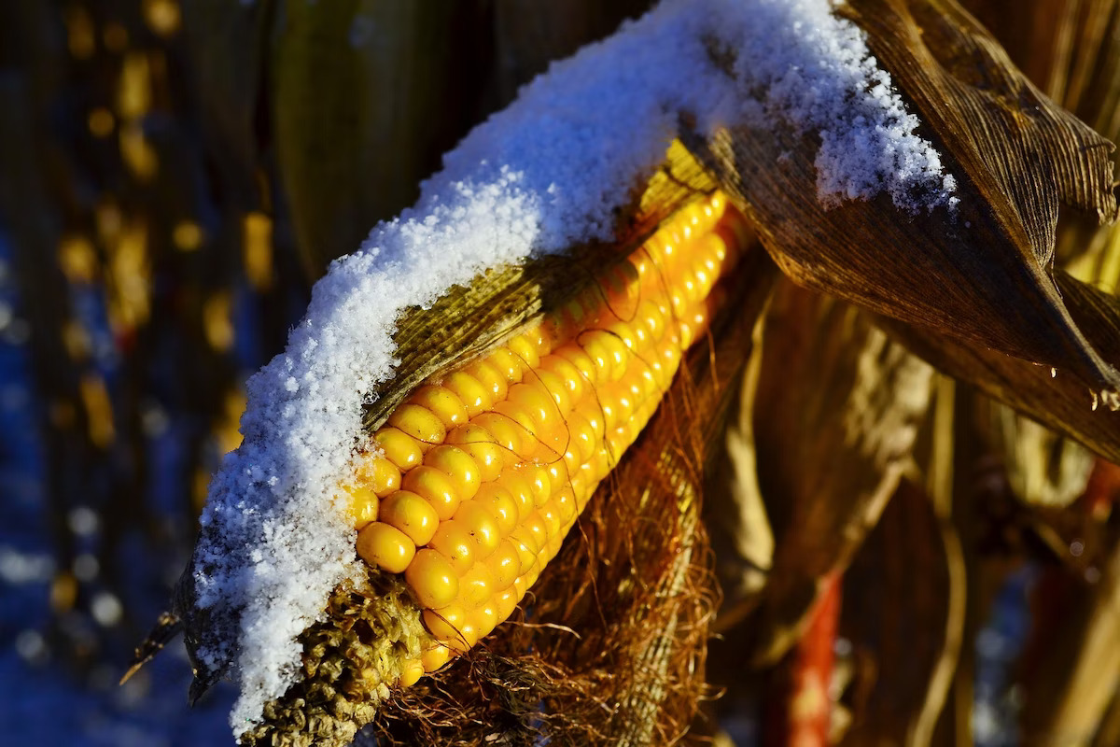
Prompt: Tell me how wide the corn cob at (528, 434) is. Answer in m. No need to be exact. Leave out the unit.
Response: 0.04

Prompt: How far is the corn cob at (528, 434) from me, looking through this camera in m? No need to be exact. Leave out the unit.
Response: 0.26

